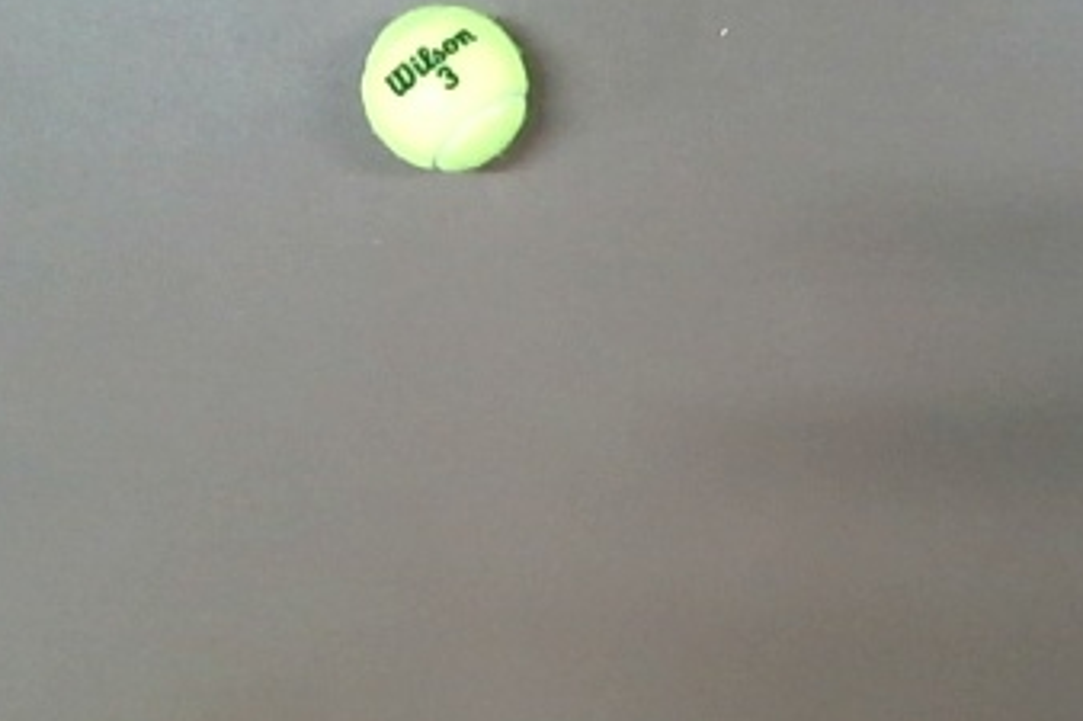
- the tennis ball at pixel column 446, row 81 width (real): 6.6 centimetres.
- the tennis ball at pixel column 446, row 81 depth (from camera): 49.6 centimetres.
